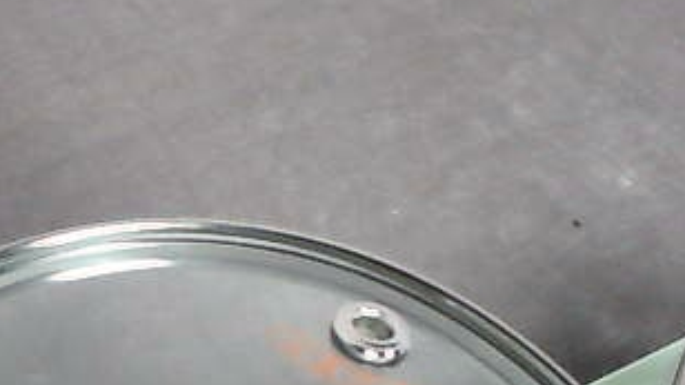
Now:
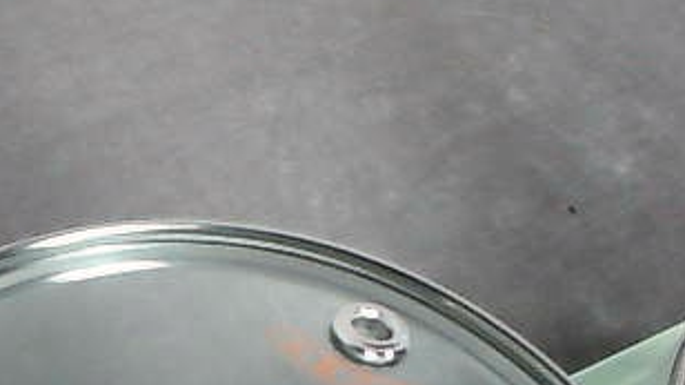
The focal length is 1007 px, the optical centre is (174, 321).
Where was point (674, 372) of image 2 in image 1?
[676, 384]
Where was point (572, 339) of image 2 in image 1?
[579, 353]
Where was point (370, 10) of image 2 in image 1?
[372, 27]
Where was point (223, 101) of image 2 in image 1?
[227, 120]
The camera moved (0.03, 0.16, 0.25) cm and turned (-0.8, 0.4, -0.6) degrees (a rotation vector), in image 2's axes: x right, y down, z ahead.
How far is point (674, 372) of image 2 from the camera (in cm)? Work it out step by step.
Same point in image 1: (676, 384)
Lens distortion: small
Without the rotation = (676, 384) rotated by (0.8, -0.4, 0.6) degrees = (666, 375)
Disparity in x = 666 − 674 = -8 px, too small to triangulate
Estimated depth ≈ 28.5 cm
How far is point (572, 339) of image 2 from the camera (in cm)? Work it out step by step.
Same point in image 1: (579, 353)
Lens distortion: small
Without the rotation = (579, 353) rotated by (0.8, -0.4, 0.6) degrees = (570, 343)
Disparity in y = 343 − 339 = 4 px, too small to triangulate
Estimated depth ≈ 44.7 cm
